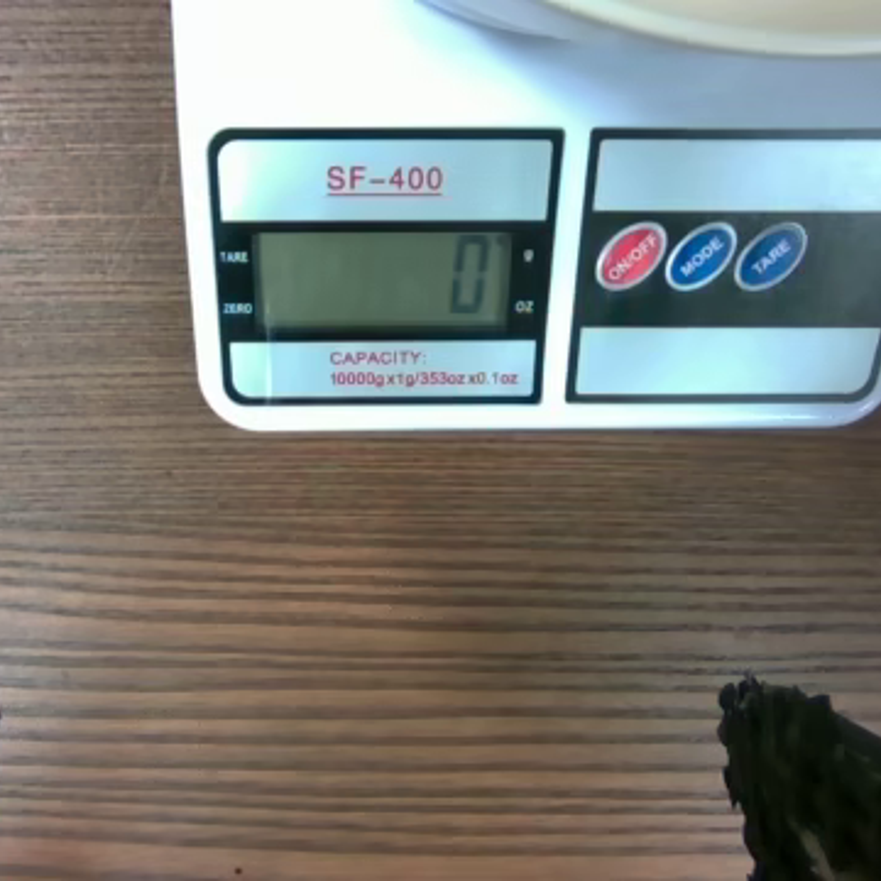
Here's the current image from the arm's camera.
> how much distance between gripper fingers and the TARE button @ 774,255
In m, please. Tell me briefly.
Distance from the fingertips to the TARE button @ 774,255: 0.128 metres.
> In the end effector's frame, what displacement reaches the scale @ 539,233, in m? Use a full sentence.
I can touch the scale with my fingertips by moving 0.033 metres to the right, 0.040 metres up and 0.090 metres forward.
